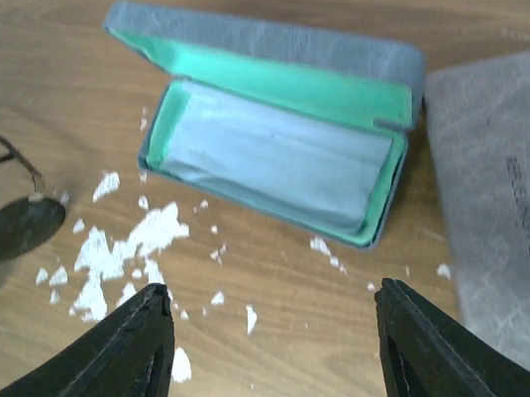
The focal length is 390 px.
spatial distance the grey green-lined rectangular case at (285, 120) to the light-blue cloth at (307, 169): 0.03 m.
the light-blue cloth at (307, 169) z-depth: 0.23 m.
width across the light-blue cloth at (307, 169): 0.06 m.
